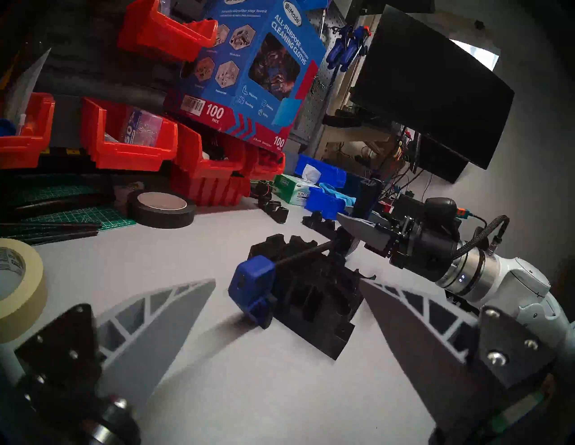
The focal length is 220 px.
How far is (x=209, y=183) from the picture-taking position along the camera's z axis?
0.431m

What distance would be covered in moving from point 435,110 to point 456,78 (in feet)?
0.481

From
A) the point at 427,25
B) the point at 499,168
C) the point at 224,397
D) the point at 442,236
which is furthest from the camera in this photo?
the point at 499,168

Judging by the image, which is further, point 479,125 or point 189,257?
point 479,125

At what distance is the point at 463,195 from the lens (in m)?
2.070

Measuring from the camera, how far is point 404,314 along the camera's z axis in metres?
0.075

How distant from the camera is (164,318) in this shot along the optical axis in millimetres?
72

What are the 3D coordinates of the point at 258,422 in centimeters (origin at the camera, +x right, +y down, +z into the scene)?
(-1.9, 13.6, 12.9)

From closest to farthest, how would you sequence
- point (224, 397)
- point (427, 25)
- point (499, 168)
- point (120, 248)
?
point (224, 397), point (120, 248), point (427, 25), point (499, 168)

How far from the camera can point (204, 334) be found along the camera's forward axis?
183 millimetres

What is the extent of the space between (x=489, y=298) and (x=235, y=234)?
15.64 inches

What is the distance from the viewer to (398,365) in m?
0.217

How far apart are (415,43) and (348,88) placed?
52.6cm

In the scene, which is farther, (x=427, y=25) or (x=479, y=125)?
(x=479, y=125)

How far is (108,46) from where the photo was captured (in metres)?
0.266

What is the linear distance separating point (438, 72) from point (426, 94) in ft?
0.314

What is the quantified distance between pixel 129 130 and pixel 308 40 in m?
0.335

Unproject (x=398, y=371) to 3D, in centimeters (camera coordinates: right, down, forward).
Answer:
(12.0, 15.8, 21.0)

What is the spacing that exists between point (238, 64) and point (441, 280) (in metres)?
0.418

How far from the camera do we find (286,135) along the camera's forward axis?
0.446m

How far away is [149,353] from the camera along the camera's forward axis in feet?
0.209

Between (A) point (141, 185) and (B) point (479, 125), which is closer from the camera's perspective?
(A) point (141, 185)

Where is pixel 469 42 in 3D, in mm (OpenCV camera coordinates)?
(936, -930, 797)
